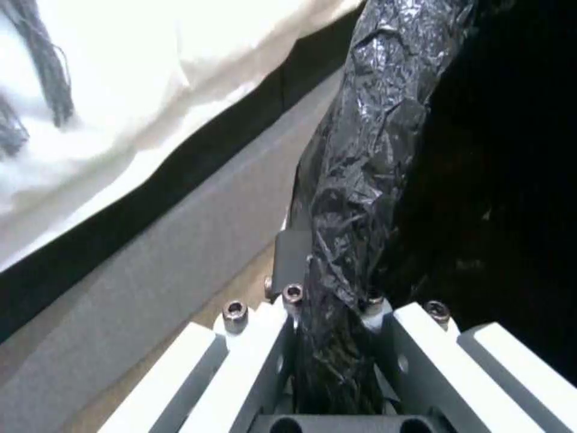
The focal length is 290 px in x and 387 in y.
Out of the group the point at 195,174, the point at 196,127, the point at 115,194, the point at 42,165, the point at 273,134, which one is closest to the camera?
the point at 42,165

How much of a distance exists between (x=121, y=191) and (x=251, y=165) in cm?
24.7

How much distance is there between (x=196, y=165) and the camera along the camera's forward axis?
0.42 m

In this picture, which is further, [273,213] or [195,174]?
[273,213]

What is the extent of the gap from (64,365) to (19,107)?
29.2 centimetres

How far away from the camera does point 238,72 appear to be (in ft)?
1.24

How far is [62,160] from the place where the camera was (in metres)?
0.23

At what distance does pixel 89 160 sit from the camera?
247mm

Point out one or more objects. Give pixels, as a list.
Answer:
- trash bin (354, 181)

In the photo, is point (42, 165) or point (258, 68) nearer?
point (42, 165)

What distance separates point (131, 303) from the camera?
1.369 ft

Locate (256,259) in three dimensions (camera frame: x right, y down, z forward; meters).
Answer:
(-0.068, 0.061, 0.604)

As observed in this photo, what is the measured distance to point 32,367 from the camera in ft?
1.15

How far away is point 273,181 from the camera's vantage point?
1.874 ft

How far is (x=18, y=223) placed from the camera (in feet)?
0.75

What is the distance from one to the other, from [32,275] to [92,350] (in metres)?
0.15

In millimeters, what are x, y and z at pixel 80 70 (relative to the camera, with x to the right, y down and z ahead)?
(-157, -83, 219)
